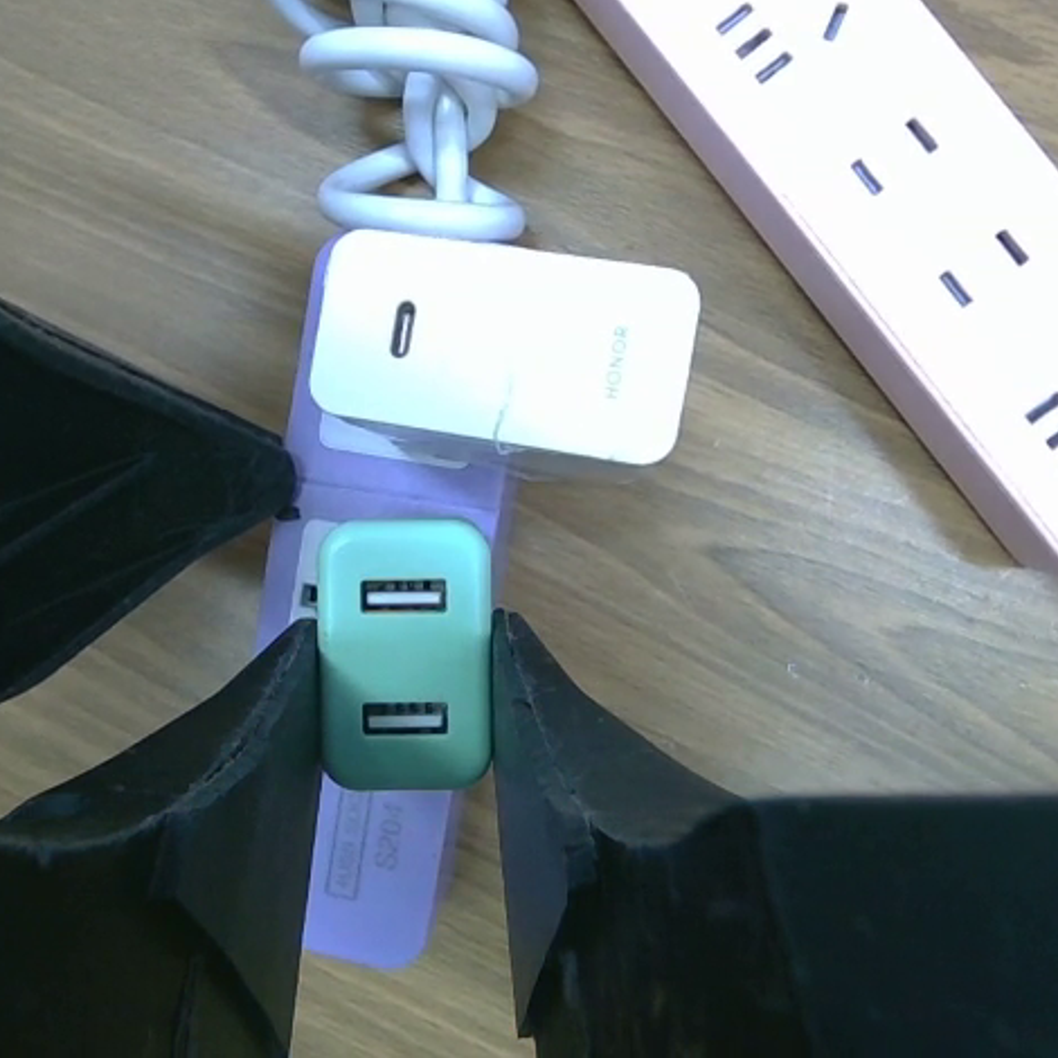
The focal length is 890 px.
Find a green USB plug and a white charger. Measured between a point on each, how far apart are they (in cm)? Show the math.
Green USB plug: pixel (404, 586), depth ≈ 13.2 cm
White charger: pixel (534, 361), depth ≈ 13.0 cm
Difference across the image ≈ 3.8 cm
Depth difference = 13.2 - 13.0 = 0.2 cm
Distance = sqrt(difference across the image^2 + depth difference^2) = sqrt(3.8^2 + 0.2^2) = 3.8 cm
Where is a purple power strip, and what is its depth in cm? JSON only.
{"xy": [383, 845], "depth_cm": 18.8}
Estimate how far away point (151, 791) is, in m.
0.080
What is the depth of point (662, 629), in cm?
21.2
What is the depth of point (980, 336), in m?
0.173
